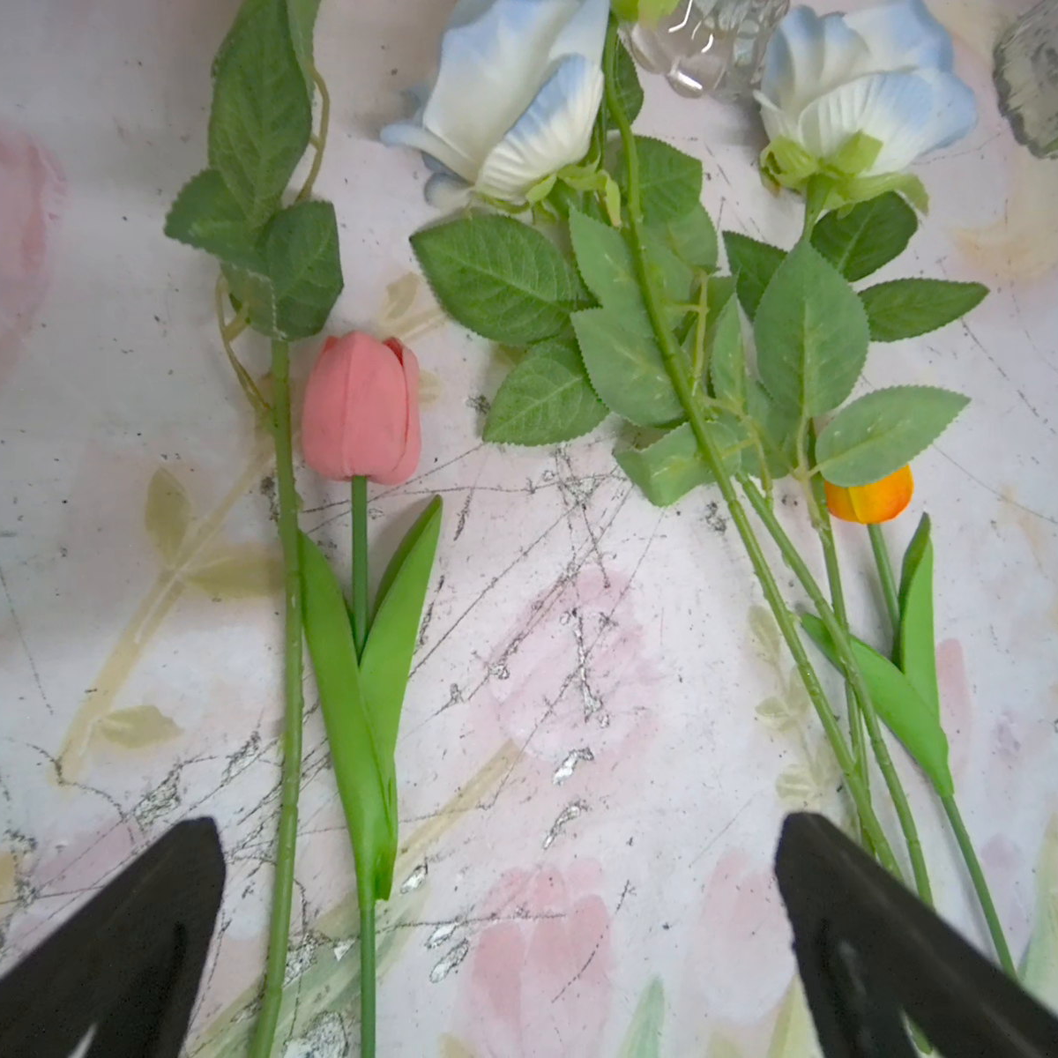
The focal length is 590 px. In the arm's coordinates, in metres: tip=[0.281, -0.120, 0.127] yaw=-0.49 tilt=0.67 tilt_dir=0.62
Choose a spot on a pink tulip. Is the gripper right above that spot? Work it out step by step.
Pink tulip: at (361, 428)
Spot straight below the gripper: (396, 724)
Error right in the image ~ -0.015 m
Error up in the image ~ 0.083 m
Image right, in the arm's axes = (cos(yaw), sin(yaw)) = (cos(-0.49), sin(-0.49)) = (0.882, -0.471)
Image up, in the arm's axes = (-sin(yaw), cos(yaw)) = (0.471, 0.882)
Move = error right * image right + error up * image up = -0.015 * (0.882, -0.471) + 0.083 * (0.471, 0.882) = (0.026, 0.080) m
Target = tip + move = (0.281, -0.120) + (0.026, 0.080) = (0.307, -0.040) m
Length of the move = sqrt(0.026**2 + 0.080**2) = 0.084 m
Lined up (within 0.02 m)? 0.084 >= 0.02, so no
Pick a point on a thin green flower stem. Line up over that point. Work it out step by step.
Thin green flower stem: at (660, 328)
Spot straight below the gripper: (396, 724)
Error right in the image ~ 0.091 m
Error up in the image ~ 0.128 m
Image right, in the arm's axes = (cos(yaw), sin(yaw)) = (cos(-0.49), sin(-0.49)) = (0.882, -0.471)
Image up, in the arm's axes = (-sin(yaw), cos(yaw)) = (0.471, 0.882)
Move = error right * image right + error up * image up = 0.091 * (0.882, -0.471) + 0.128 * (0.471, 0.882) = (0.141, 0.070) m
Target = tip + move = (0.281, -0.120) + (0.141, 0.070) = (0.422, -0.050) m
Length of the move = sqrt(0.141**2 + 0.070**2) = 0.157 m
Lined up already (within 0.02 m)? 0.157 >= 0.02, so no
